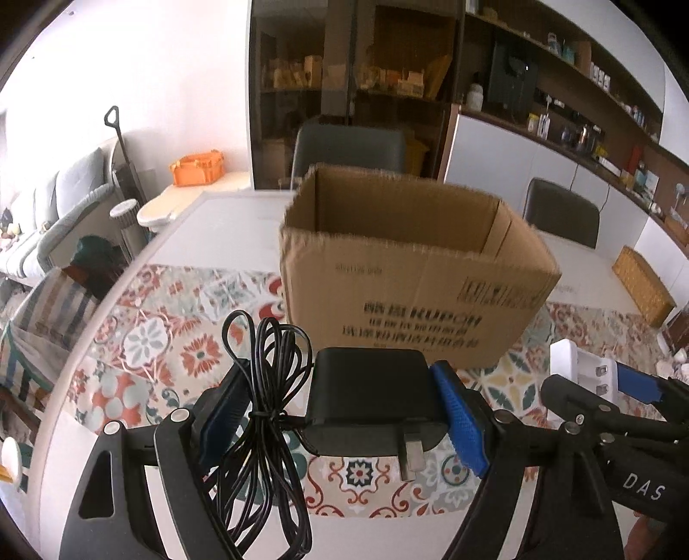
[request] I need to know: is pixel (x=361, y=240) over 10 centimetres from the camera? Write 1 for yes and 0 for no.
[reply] 1
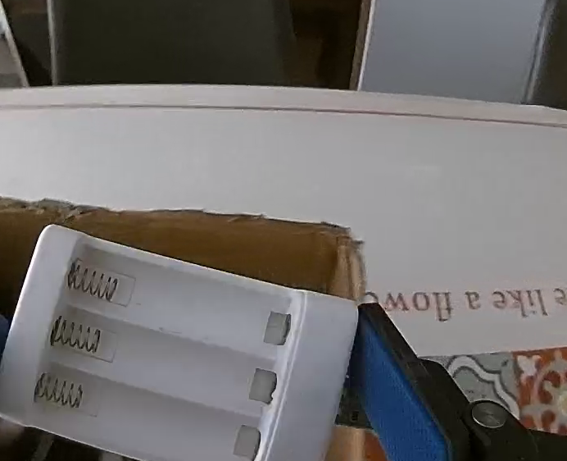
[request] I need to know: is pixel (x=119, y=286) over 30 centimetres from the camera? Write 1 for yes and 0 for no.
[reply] 0
